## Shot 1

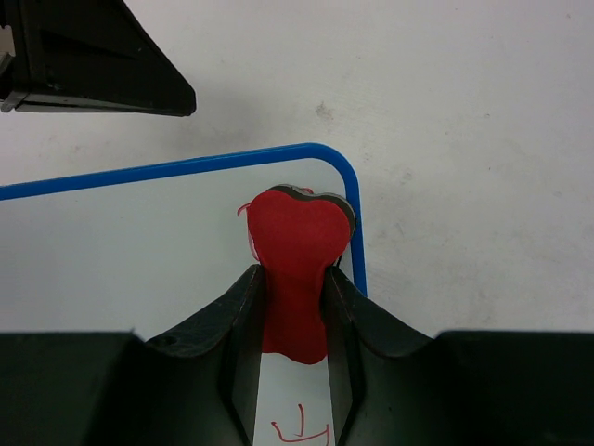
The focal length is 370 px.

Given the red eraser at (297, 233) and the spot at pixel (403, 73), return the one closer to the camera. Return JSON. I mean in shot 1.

{"value": "red eraser at (297, 233)"}

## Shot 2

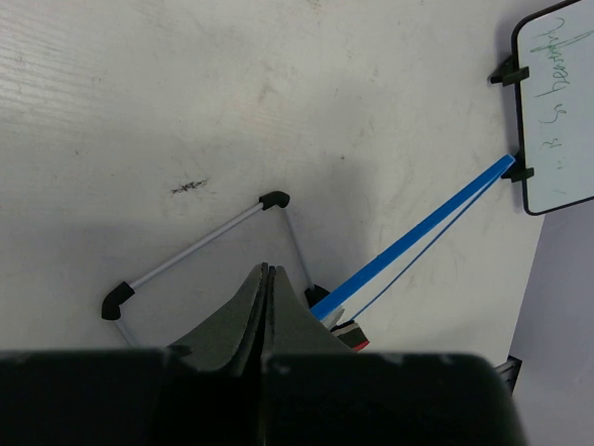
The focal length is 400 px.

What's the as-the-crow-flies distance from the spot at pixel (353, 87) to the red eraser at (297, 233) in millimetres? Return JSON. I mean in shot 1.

{"value_mm": 242}

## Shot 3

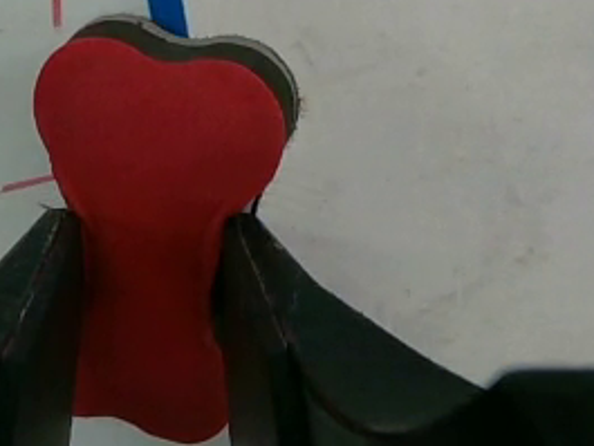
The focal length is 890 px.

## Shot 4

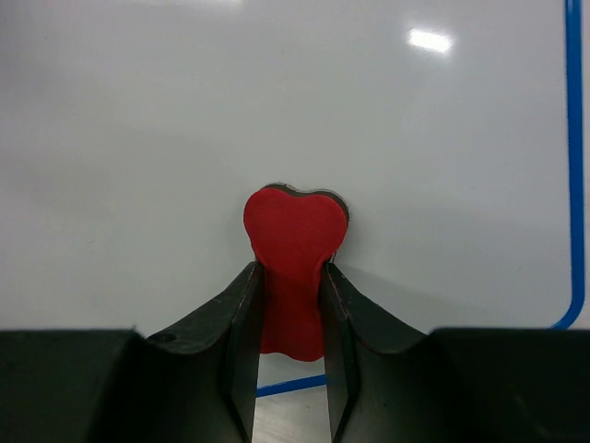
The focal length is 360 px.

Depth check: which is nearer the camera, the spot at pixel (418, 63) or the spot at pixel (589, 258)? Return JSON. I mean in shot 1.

{"value": "spot at pixel (589, 258)"}

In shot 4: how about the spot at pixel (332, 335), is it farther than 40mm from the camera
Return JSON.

{"value": true}

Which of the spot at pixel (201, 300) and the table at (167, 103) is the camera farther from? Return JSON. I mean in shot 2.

{"value": "spot at pixel (201, 300)"}

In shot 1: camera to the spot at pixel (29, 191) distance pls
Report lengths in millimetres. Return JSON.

{"value_mm": 159}

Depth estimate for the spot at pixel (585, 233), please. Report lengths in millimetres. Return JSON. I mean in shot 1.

{"value_mm": 280}

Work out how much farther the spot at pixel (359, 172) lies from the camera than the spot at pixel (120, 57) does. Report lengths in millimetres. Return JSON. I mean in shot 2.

{"value_mm": 154}

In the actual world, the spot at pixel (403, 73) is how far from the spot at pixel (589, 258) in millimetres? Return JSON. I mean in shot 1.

{"value_mm": 212}

